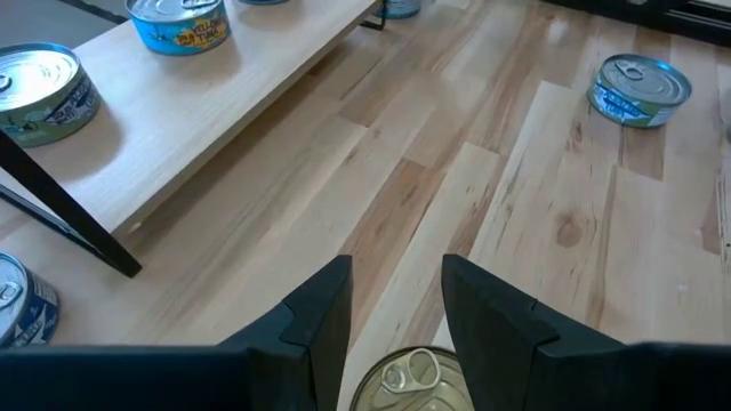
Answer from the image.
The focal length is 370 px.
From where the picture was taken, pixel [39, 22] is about 1.93 m away.
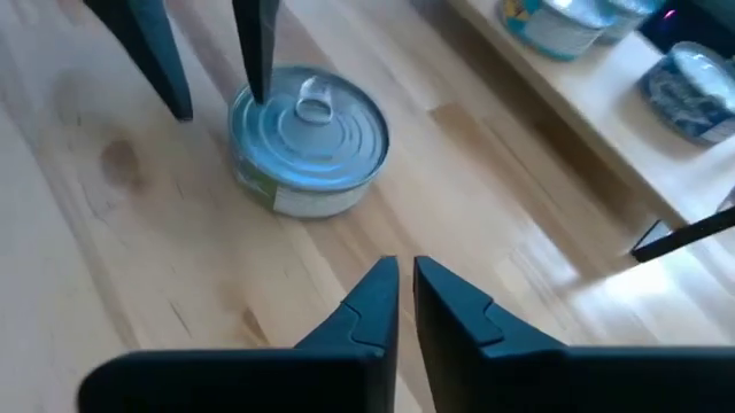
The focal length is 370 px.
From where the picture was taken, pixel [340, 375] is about 0.04 m away.
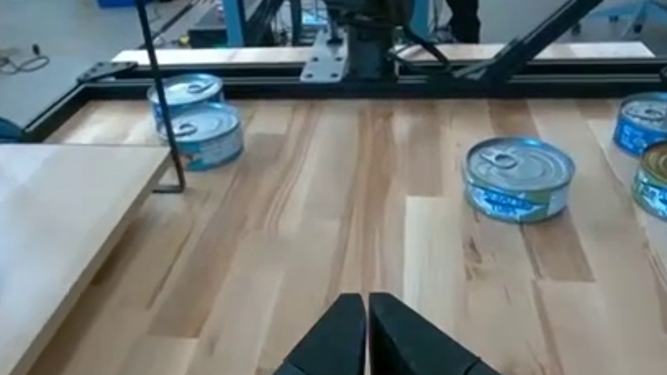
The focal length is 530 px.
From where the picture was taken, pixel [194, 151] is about 0.52 m away.
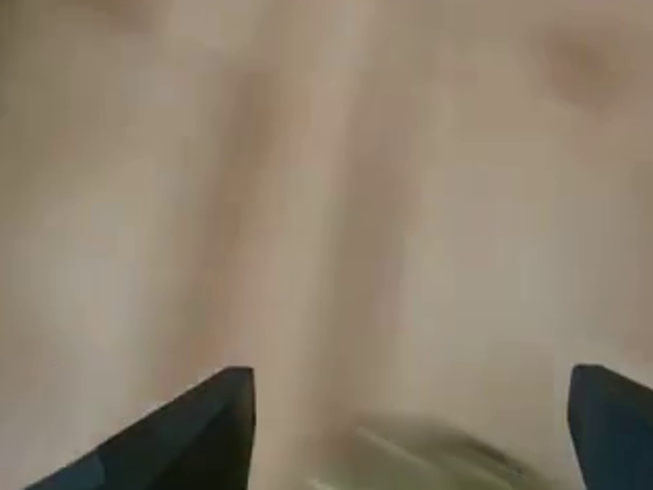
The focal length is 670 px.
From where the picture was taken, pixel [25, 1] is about 0.36 m away.
